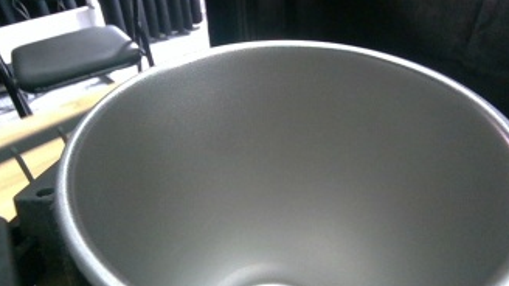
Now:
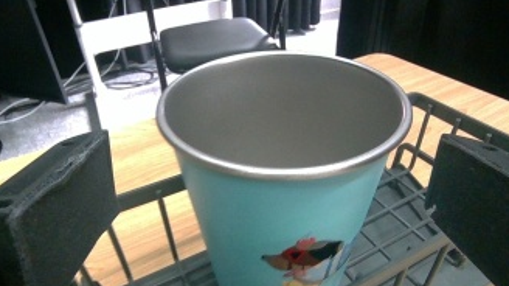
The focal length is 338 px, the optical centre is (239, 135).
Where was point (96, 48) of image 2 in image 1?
out of view
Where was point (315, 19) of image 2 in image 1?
[198, 18]
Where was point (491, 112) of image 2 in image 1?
hidden
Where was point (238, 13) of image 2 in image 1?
[110, 19]
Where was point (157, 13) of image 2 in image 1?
[15, 28]
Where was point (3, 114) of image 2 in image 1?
out of view
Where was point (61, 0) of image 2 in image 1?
out of view
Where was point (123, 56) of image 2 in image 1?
out of view
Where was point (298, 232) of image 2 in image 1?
out of view
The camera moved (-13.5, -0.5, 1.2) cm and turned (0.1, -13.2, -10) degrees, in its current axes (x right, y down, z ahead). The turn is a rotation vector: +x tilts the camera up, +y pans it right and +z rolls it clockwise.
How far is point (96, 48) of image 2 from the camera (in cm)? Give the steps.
In image 1: out of view, so can't triangulate
Depth: about 163.6 cm
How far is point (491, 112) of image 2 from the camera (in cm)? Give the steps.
In image 1: hidden, so can't triangulate
Depth: about 39.0 cm
